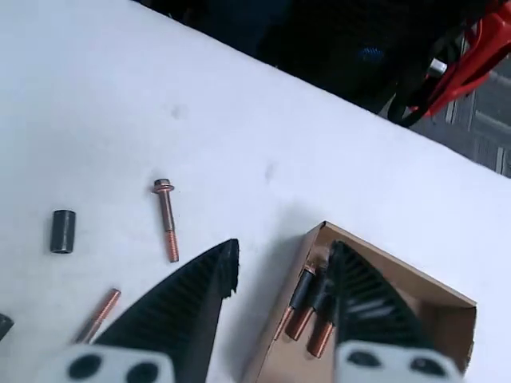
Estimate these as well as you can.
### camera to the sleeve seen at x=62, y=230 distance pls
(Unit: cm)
28.8 centimetres.

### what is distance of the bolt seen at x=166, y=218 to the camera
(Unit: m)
0.314 metres.

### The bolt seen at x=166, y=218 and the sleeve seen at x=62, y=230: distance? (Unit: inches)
3.1 inches.

